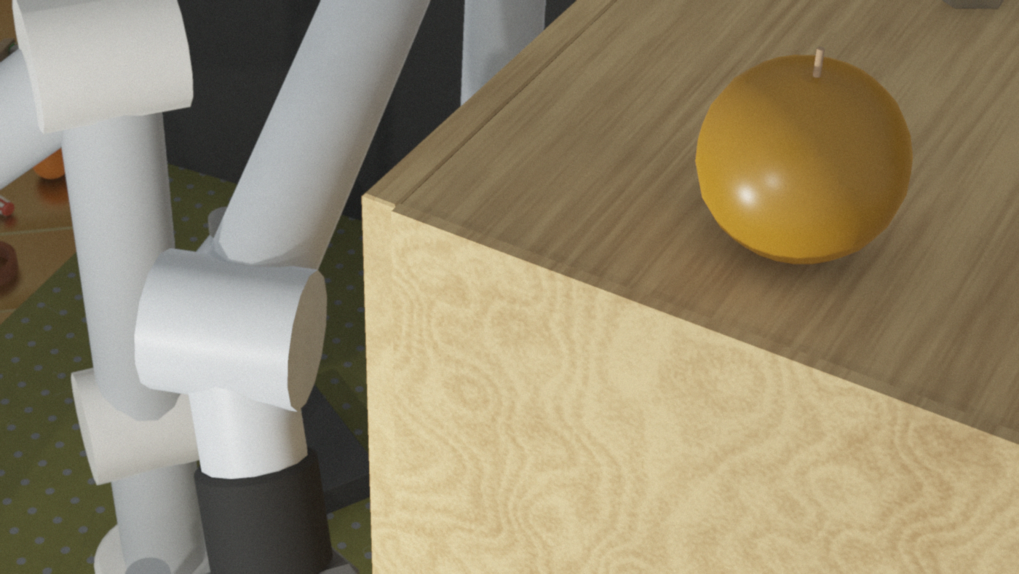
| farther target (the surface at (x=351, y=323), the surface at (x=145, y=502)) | the surface at (x=351, y=323) |
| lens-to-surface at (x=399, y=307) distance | 2.1 feet |
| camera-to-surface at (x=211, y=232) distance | 4.8 feet |
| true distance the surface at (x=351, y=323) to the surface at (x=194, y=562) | 1.1 feet |
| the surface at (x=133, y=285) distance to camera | 3.7 feet |
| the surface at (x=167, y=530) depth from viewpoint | 4.2 feet |
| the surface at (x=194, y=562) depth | 4.4 feet |
